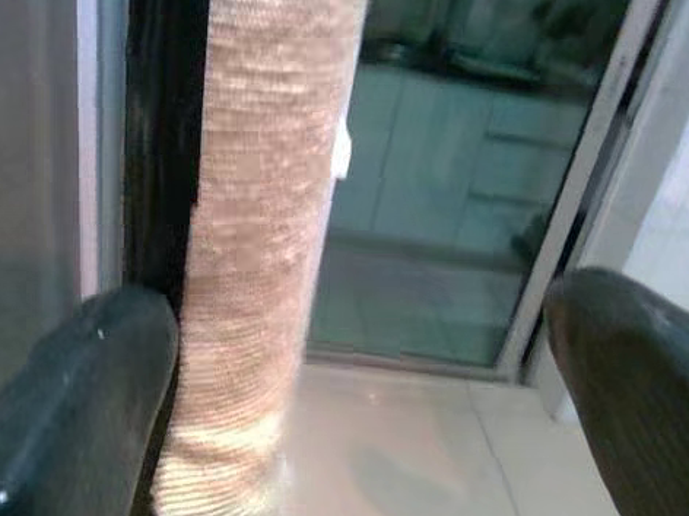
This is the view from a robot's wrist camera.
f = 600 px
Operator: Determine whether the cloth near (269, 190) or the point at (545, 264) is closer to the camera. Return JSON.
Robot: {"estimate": "cloth near (269, 190)"}
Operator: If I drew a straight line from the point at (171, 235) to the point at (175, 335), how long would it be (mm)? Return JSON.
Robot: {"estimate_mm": 16}
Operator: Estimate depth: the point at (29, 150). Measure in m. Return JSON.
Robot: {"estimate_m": 0.088}
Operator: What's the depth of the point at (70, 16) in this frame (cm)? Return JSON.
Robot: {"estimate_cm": 8.0}
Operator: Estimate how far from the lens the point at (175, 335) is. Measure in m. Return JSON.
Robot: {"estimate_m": 0.093}
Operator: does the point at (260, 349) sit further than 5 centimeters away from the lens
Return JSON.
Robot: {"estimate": true}
